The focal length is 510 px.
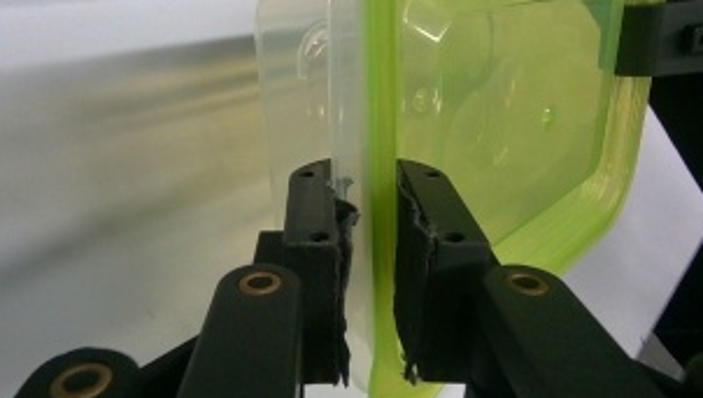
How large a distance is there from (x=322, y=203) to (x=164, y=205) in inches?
3.44

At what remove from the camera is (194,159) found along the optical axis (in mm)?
170

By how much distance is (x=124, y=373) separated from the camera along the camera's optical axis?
56mm

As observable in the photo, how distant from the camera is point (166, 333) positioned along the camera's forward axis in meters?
0.144

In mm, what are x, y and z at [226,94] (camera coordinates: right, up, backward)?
(-48, 40, -189)

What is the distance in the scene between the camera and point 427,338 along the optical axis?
81 millimetres

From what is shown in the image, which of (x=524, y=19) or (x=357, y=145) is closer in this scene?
(x=357, y=145)

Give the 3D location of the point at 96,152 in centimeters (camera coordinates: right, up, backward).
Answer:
(-7.9, 1.4, -15.1)

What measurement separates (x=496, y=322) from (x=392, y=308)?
0.036 m

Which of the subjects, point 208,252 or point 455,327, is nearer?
point 455,327

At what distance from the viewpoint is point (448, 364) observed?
0.082m

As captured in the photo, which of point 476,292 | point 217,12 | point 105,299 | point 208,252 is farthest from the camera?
point 217,12

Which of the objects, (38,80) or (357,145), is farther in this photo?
(38,80)

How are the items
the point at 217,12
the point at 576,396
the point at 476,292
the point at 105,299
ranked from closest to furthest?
1. the point at 576,396
2. the point at 476,292
3. the point at 105,299
4. the point at 217,12

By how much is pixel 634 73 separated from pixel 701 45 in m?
0.020

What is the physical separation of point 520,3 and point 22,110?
156 mm

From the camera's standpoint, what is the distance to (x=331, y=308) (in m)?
0.078

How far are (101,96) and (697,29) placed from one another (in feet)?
0.625

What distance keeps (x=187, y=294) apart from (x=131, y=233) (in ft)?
0.082

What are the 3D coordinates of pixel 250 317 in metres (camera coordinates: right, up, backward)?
(-0.013, -0.015, -0.062)

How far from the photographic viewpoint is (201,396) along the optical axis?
0.165 ft

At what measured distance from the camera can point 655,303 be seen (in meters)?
0.324

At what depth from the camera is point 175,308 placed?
0.487 feet
